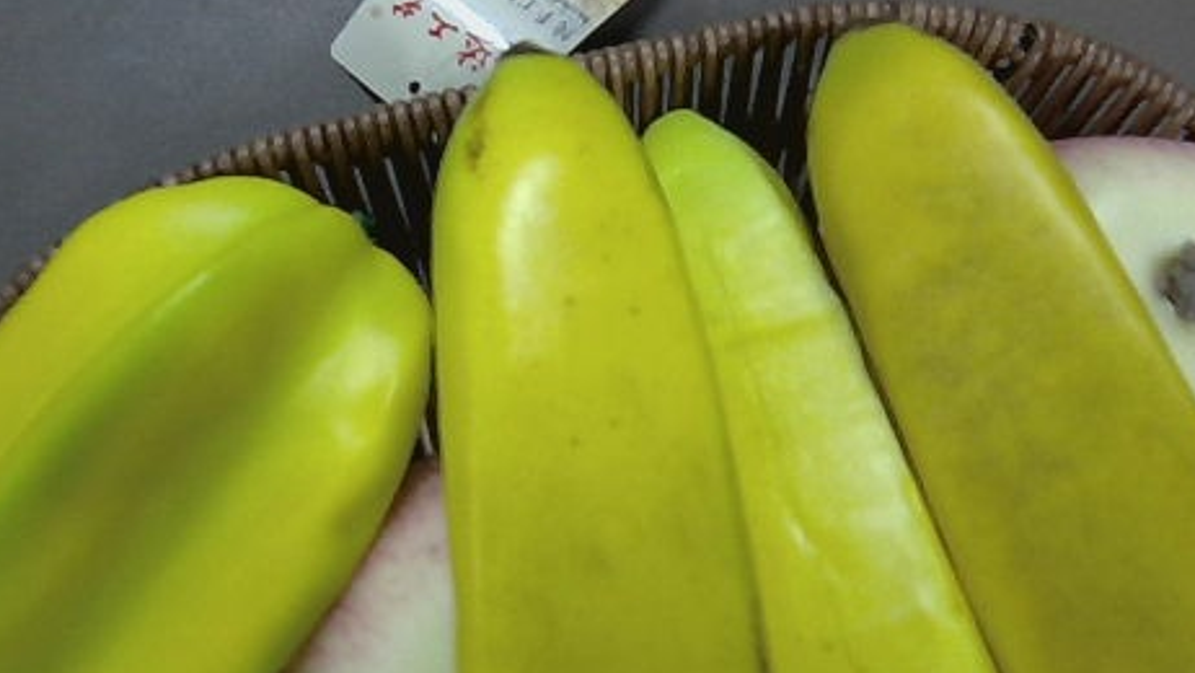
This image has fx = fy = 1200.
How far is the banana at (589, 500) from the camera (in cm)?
14.9
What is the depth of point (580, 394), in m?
0.146
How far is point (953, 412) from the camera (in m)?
0.164
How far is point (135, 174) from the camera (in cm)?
25.1
